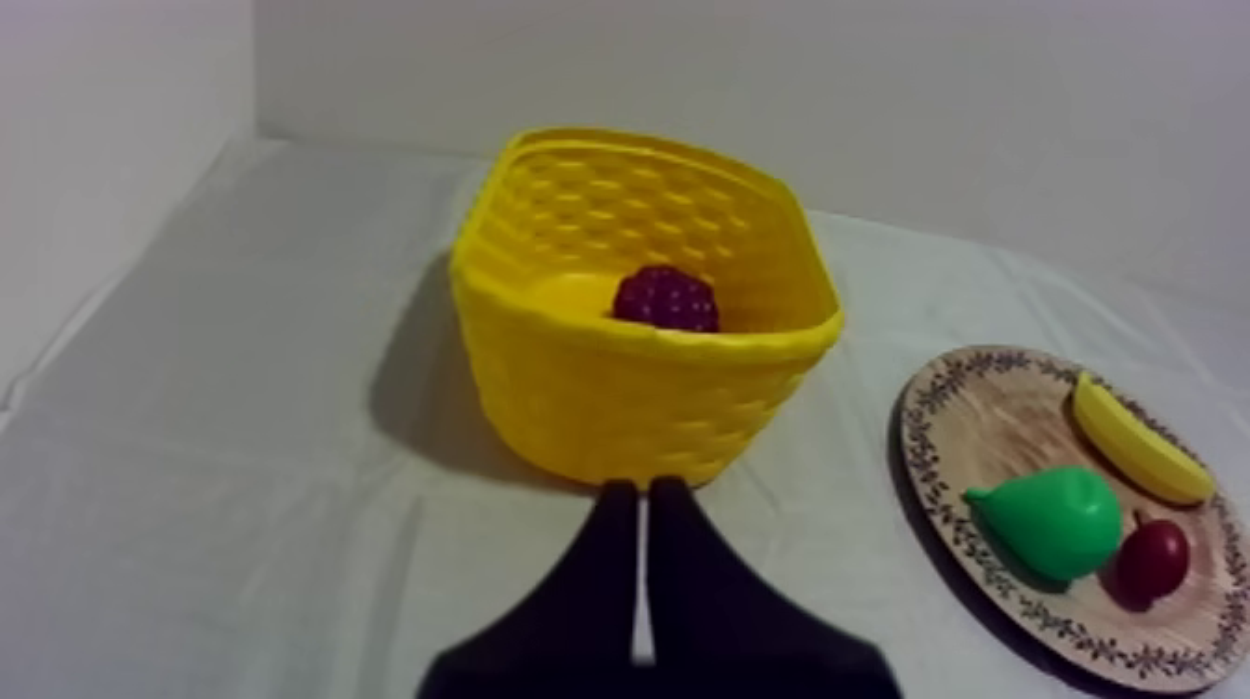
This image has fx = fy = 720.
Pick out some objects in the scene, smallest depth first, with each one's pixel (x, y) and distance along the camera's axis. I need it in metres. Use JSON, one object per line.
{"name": "yellow basket", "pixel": [583, 395], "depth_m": 0.320}
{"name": "green toy pear", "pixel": [1063, 523], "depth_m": 0.336}
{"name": "dark red toy fruit", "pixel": [1154, 560], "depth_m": 0.336}
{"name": "yellow toy banana", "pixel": [1146, 458], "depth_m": 0.429}
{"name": "dark red toy fruit", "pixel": [657, 296], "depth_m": 0.436}
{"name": "brown patterned plate", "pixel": [977, 415], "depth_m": 0.475}

